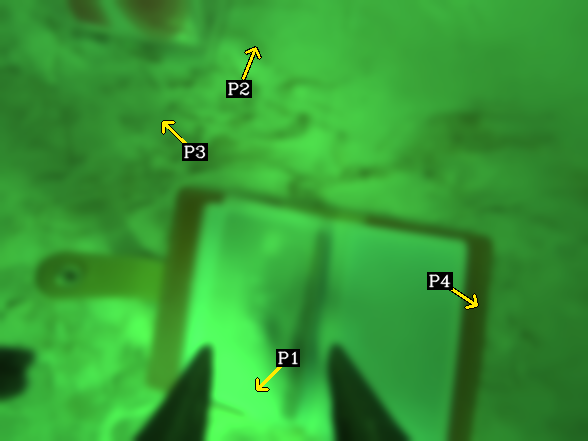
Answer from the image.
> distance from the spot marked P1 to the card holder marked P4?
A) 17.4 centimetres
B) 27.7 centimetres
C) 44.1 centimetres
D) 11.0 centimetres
D) 11.0 centimetres
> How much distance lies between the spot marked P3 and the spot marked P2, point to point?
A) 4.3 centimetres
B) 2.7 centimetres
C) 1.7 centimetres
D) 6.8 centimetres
D) 6.8 centimetres
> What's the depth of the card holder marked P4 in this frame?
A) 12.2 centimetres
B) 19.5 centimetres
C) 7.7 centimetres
A) 12.2 centimetres
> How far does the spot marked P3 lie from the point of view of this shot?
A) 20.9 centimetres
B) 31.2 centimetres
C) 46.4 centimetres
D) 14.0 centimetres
D) 14.0 centimetres
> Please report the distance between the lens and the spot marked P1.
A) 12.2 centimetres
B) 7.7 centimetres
A) 12.2 centimetres
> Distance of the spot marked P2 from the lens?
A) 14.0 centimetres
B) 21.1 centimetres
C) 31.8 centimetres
A) 14.0 centimetres
